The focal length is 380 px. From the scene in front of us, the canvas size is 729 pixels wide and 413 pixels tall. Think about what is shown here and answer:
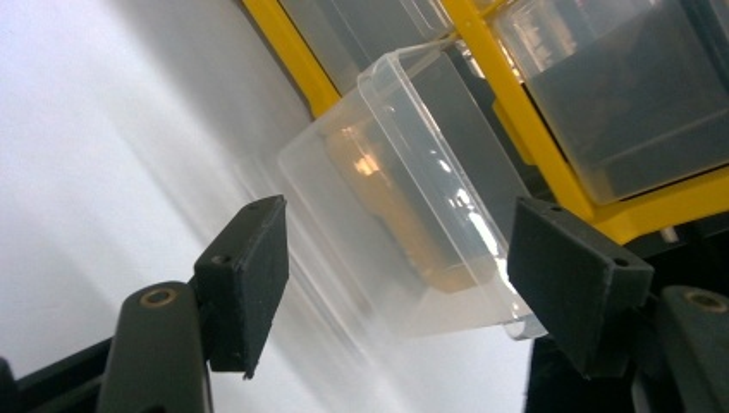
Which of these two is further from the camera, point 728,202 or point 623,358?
point 728,202

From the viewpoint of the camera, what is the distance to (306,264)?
20.4 cm

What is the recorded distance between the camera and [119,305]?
13.5cm

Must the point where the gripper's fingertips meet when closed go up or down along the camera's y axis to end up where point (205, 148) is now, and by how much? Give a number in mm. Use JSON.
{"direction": "up", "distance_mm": 35}

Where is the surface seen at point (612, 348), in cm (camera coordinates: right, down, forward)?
(4.8, 2.7, 7.1)

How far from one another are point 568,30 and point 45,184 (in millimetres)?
228

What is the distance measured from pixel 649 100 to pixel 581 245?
14.4 centimetres

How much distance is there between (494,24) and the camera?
0.185 metres

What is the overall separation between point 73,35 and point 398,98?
0.146m

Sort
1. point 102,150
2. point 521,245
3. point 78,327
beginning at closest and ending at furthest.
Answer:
point 521,245, point 78,327, point 102,150

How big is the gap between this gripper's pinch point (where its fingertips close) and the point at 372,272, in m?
0.105

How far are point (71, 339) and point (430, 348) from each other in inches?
7.86

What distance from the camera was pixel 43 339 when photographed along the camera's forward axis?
0.384ft

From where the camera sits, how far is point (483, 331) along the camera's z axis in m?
0.312

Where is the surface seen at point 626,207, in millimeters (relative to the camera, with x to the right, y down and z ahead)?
(134, 1, 189)

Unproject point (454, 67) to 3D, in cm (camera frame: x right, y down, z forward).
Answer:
(4.8, -7.3, 19.8)

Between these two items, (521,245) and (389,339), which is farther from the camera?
(389,339)

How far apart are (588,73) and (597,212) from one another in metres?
0.072

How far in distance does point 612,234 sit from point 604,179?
1.14 inches

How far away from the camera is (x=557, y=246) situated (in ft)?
0.270

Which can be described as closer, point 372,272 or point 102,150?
point 102,150

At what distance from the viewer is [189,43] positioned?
0.203 meters

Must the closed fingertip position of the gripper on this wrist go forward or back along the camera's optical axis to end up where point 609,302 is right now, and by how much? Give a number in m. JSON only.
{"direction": "back", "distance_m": 0.044}

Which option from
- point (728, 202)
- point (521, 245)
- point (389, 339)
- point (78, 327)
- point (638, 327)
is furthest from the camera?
point (389, 339)

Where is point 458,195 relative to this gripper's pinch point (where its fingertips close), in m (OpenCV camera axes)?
(0.024, -0.010, 0.017)

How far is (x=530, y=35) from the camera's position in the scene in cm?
18.2

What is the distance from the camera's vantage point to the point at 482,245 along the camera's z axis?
5.21 inches
